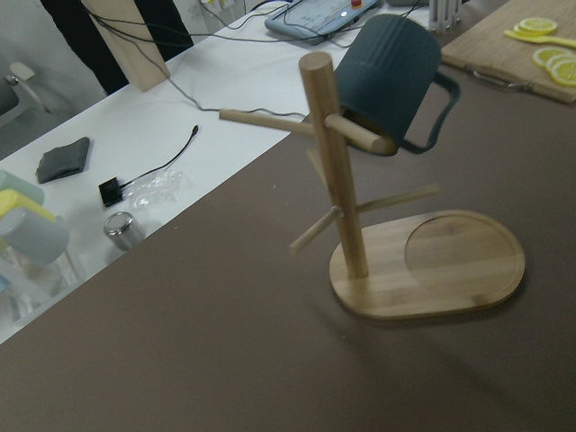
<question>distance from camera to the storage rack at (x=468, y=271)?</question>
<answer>About 0.468 metres</answer>
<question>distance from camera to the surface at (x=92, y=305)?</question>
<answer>About 0.570 metres</answer>
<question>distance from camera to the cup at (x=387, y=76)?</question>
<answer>About 0.334 metres</answer>
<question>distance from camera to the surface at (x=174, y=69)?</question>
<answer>About 1.196 metres</answer>
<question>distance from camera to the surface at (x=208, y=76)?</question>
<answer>About 1.126 metres</answer>
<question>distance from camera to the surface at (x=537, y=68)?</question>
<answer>About 0.655 metres</answer>
